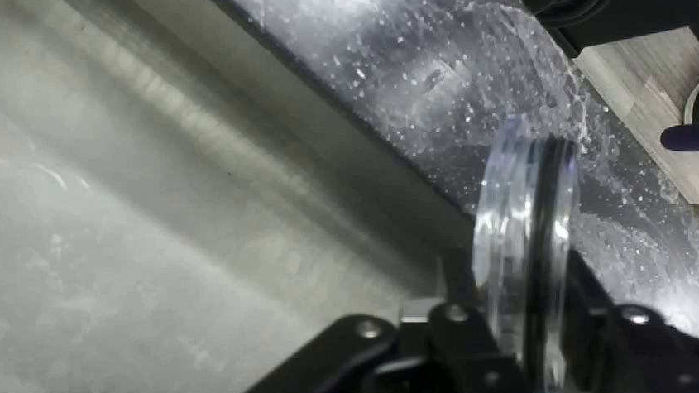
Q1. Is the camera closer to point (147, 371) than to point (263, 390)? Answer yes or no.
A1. no

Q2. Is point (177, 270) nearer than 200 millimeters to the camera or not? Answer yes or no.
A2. no

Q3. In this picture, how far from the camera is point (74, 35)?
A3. 294 millimeters

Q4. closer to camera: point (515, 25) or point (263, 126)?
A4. point (515, 25)

